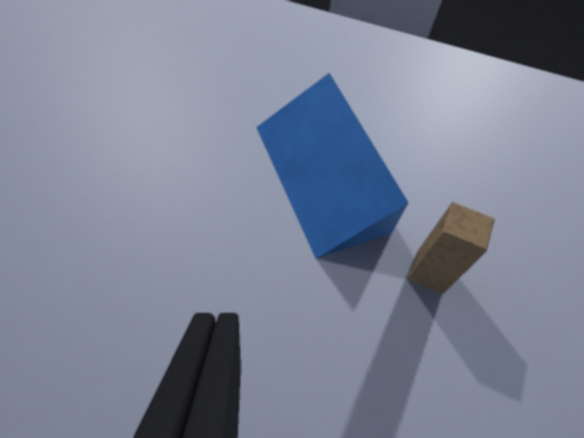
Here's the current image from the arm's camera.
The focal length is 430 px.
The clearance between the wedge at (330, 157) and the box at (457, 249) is 1.9 cm.
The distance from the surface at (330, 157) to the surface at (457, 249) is 9.8 cm.
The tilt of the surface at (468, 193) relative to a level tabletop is 0 deg.
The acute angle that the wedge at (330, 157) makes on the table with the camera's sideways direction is 69 deg.
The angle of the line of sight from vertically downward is 31 deg.
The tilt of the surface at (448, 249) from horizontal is 90 deg.
